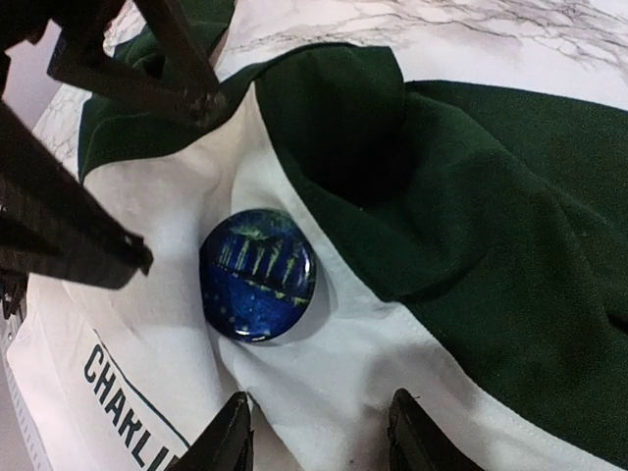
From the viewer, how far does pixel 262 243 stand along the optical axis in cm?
10.6

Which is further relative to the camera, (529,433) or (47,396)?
(47,396)

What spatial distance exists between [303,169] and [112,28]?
1.575ft

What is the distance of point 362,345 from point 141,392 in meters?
0.08

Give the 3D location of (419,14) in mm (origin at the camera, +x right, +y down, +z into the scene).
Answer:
(61, -128, 160)

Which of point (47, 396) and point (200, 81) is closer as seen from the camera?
point (200, 81)

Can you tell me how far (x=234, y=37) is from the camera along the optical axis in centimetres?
21.7

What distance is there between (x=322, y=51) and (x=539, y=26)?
125 millimetres

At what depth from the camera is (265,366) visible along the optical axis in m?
0.10

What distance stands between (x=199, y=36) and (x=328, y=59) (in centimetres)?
14.1

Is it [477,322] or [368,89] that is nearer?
[477,322]

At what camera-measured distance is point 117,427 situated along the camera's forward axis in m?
0.15

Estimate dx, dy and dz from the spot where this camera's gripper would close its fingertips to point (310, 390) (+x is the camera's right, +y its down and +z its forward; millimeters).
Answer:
(-3, -1, 9)

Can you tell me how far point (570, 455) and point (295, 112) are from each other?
0.15 meters

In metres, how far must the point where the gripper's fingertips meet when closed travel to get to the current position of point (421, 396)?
0.03

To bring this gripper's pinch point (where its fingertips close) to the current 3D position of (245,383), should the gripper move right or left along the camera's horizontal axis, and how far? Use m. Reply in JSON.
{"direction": "left", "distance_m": 0.024}

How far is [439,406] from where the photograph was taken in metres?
0.09

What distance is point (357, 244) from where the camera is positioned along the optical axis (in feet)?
0.34

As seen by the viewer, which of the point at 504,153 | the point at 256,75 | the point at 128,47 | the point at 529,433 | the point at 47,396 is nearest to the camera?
the point at 529,433

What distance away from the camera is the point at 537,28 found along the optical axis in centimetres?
12.9

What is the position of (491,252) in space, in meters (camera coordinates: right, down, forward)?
(0.057, 0.006, 0.098)

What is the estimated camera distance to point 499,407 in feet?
0.29

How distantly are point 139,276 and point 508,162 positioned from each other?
12.7 cm

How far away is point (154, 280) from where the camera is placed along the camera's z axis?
9.6cm

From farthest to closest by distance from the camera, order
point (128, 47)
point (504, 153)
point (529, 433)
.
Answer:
1. point (128, 47)
2. point (504, 153)
3. point (529, 433)

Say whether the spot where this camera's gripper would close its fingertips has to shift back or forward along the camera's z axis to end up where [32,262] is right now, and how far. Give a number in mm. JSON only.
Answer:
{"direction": "back", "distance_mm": 42}

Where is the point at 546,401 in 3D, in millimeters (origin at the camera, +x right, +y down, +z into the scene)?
(73, 53, 79)
